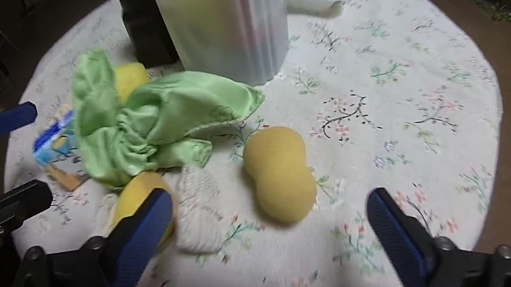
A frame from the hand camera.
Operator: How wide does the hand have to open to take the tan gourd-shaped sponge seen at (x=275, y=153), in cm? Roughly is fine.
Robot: 3 cm.
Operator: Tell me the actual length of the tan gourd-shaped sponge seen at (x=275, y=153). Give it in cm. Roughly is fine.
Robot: 6 cm.
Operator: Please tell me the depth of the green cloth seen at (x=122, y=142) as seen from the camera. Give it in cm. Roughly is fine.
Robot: 14 cm.
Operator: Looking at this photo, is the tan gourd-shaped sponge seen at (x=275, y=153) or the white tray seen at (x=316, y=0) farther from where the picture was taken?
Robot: The white tray.
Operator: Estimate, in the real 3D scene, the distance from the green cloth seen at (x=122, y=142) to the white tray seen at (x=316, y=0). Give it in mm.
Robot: 256 mm.
